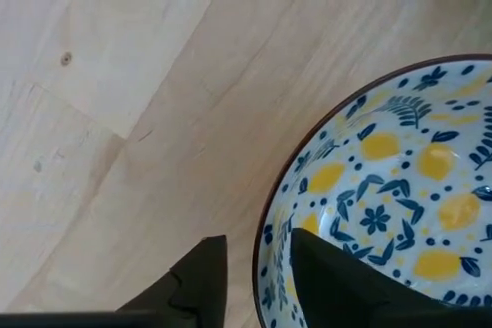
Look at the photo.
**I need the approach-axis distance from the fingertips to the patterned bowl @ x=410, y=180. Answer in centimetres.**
That'd be 2.6 centimetres.

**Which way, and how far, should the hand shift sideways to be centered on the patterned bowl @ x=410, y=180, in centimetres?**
6.4 centimetres right, roughly.

